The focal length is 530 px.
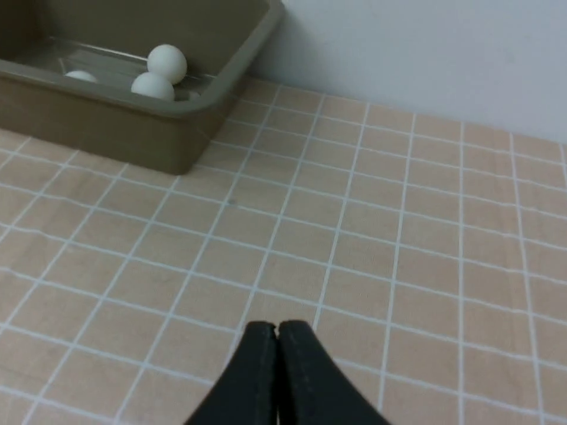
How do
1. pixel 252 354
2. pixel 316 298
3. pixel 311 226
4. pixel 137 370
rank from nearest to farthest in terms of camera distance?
pixel 252 354 < pixel 137 370 < pixel 316 298 < pixel 311 226

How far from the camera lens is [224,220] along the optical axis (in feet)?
1.409

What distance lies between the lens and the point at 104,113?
418mm

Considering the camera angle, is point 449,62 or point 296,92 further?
point 296,92

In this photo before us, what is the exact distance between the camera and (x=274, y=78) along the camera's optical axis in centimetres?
60.1

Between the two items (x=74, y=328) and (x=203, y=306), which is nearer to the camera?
(x=74, y=328)

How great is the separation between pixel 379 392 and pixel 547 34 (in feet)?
1.180

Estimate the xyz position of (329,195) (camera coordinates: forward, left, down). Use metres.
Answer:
(0.466, -0.040, -0.015)

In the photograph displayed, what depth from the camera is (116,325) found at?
346 mm

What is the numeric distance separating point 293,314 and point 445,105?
314 mm

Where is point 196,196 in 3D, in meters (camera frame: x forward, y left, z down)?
(0.447, 0.073, -0.014)

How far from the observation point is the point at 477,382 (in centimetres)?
34.5

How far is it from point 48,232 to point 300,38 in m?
0.320

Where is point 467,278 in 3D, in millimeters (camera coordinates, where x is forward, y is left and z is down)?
(410, -138, 50)

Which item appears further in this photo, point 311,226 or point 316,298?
point 311,226

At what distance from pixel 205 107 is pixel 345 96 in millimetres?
248

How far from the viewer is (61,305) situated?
0.353 metres

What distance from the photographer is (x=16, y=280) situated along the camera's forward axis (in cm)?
36.5

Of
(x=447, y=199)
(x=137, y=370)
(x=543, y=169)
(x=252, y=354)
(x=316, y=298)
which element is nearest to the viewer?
(x=252, y=354)

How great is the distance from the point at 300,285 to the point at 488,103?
30.2cm

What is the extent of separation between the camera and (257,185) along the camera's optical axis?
0.466m

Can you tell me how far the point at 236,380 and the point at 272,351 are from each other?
1.2 cm

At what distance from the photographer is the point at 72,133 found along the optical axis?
0.456m
